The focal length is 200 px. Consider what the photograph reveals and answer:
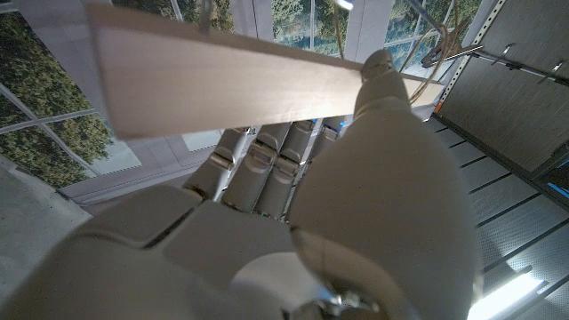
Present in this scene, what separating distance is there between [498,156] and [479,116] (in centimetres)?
35.0

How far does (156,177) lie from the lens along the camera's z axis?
2.331 ft

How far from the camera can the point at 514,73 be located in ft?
4.706

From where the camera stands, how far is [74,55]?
43.2cm

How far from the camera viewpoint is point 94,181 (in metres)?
0.644

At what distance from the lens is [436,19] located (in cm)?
68.9

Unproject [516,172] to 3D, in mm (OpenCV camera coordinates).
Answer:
(1712, 35, 1478)

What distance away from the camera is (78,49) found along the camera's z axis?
1.407 ft

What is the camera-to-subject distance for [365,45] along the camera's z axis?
2.159 ft

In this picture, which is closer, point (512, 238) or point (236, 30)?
point (236, 30)

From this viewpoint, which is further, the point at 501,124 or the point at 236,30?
the point at 501,124

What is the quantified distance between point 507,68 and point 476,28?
1127 mm

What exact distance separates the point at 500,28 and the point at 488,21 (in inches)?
3.69

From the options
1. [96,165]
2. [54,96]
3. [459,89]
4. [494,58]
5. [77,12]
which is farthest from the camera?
[459,89]

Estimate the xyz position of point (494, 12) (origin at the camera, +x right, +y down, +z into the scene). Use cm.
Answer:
(151.8, -104.7, 145.3)

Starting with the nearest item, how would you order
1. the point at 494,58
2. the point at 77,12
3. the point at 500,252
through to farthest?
the point at 77,12, the point at 500,252, the point at 494,58

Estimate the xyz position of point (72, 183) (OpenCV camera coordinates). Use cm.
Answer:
(-67.9, 4.8, 62.2)

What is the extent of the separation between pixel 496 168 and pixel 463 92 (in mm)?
664

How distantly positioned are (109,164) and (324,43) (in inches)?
29.58

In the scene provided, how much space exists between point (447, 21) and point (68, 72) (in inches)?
44.84

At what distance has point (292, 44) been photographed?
57.5cm

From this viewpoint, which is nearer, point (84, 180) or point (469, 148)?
point (84, 180)

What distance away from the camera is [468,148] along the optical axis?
66.25 inches
